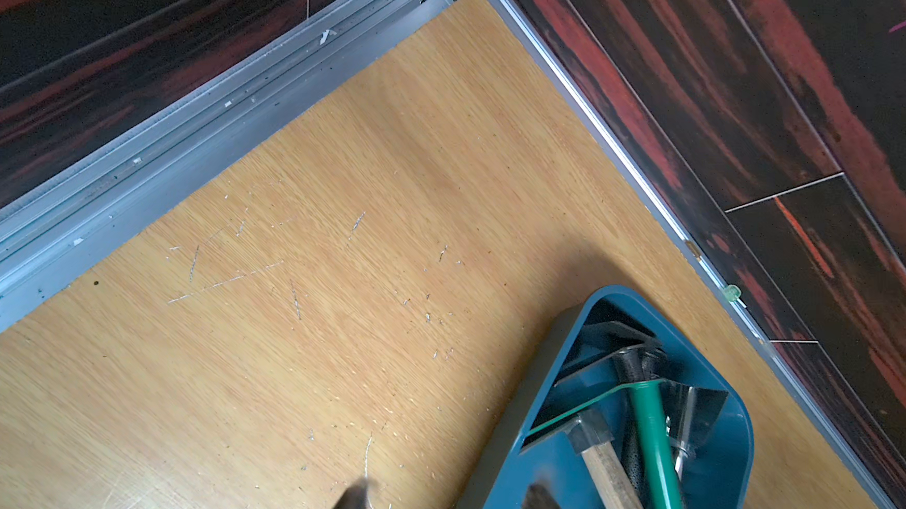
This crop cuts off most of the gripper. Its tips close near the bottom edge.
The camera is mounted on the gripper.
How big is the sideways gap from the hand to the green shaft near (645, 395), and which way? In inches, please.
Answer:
The lateral move that lines the hand up with the green shaft near (645, 395) is 7.8 in to the right.
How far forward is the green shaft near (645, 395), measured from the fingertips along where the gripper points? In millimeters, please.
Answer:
The approach-axis offset between the TCP and the green shaft near (645, 395) is 193 mm.
